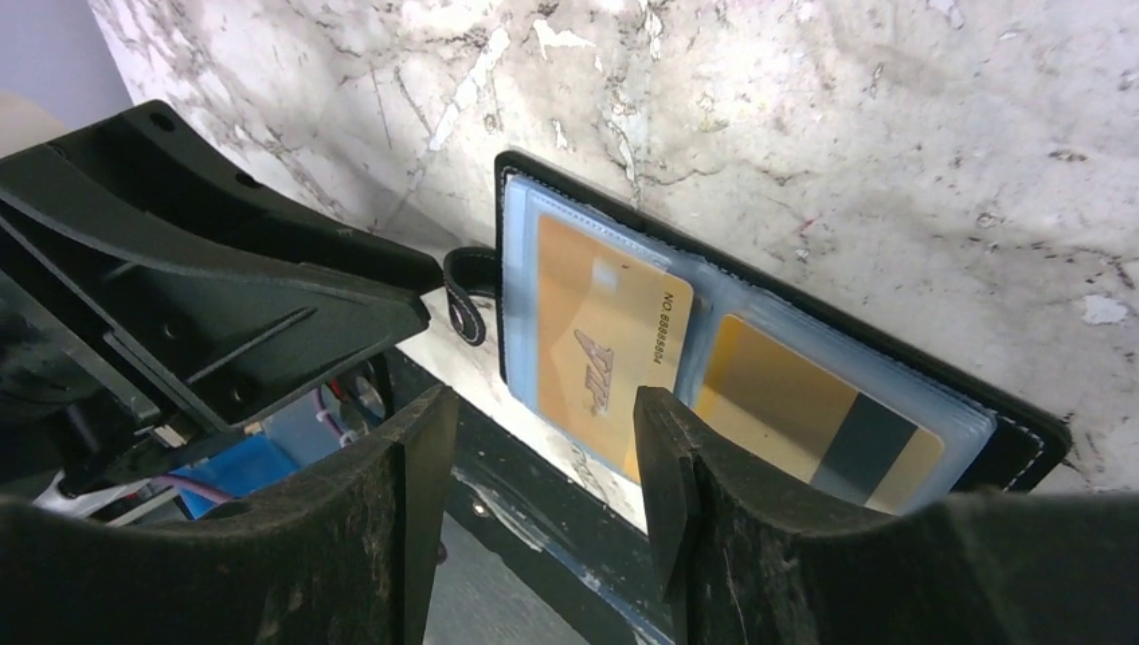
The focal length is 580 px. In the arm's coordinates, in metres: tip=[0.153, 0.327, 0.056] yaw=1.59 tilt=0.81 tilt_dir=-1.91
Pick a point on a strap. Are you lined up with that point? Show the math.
Strap: at (472, 269)
Spot straight below the gripper: (636, 337)
Gap right in the image ≈ -0.074 m
Gap up in the image ≈ -0.005 m, after correcting for the viewing angle (in raw pixels, the point is above the landing spot)
Image right, in the arm's axes = (cos(yaw), sin(yaw)) = (cos(1.59), sin(1.59)) = (-0.019, 1.000)
Image up, in the arm's axes = (-sin(yaw), cos(yaw)) = (-1.000, -0.019)
Move = gap right × image right + gap up × image up = -0.074 × (-0.019, 1.000) + (-0.005) × (-1.000, -0.019) = (0.006, -0.074) m
Goal = tip + move = (0.153, 0.327) + (0.006, -0.074) = (0.159, 0.253) m
Length of the move = √(0.006² + (-0.074)²) = 0.074 m
Lined up (within 0.02 m)? 0.074 ≥ 0.02, so no
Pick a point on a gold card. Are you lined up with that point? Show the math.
Gold card: at (614, 305)
Spot straight below the gripper: (636, 337)
Gap right in the image ≈ -0.009 m
Gap up in the image ≈ 0.008 m
Image right, in the arm's axes = (cos(yaw), sin(yaw)) = (cos(1.59), sin(1.59)) = (-0.019, 1.000)
Image up, in the arm's axes = (-sin(yaw), cos(yaw)) = (-1.000, -0.019)
Move = gap right × image right + gap up × image up = -0.009 × (-0.019, 1.000) + 0.008 × (-1.000, -0.019) = (-0.008, -0.009) m
Goal = tip + move = (0.153, 0.327) + (-0.008, -0.009) = (0.145, 0.318) m
Length of the move = √((-0.008)² + (-0.009)²) = 0.012 m
Lined up (within 0.02 m)? 0.012 < 0.02, so yes
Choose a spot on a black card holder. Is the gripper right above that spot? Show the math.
Black card holder: at (1030, 442)
Spot straight below the gripper: (636, 337)
Gap right in the image ≈ 0.091 m
Gap up in the image ≈ 0.019 m, after correcting for the viewing angle (in raw pixels, the point is below the landing spot)
Image right, in the arm's axes = (cos(yaw), sin(yaw)) = (cos(1.59), sin(1.59)) = (-0.019, 1.000)
Image up, in the arm's axes = (-sin(yaw), cos(yaw)) = (-1.000, -0.019)
Move = gap right × image right + gap up × image up = 0.091 × (-0.019, 1.000) + 0.019 × (-1.000, -0.019) = (-0.021, 0.091) m
Goal = tip + move = (0.153, 0.327) + (-0.021, 0.091) = (0.132, 0.418) m
Length of the move = √((-0.021)² + 0.091²) = 0.093 m
Lined up (within 0.02 m)? 0.093 ≥ 0.02, so no
